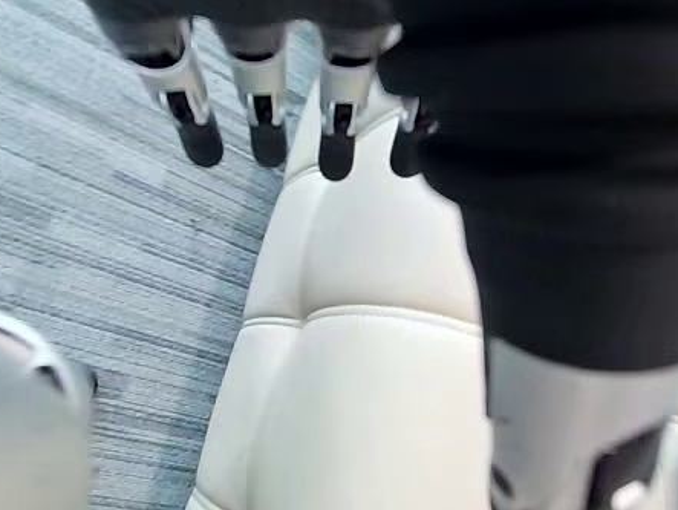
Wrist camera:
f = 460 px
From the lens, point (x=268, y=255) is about 578 mm away.
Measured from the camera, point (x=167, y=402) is 575 mm away.
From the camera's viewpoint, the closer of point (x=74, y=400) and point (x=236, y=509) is point (x=74, y=400).
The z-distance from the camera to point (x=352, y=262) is 409 mm.
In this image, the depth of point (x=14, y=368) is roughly 161 mm.
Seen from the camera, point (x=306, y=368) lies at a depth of 399 mm.
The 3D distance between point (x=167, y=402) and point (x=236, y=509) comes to 219 mm.
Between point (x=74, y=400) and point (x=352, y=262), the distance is 257 mm.
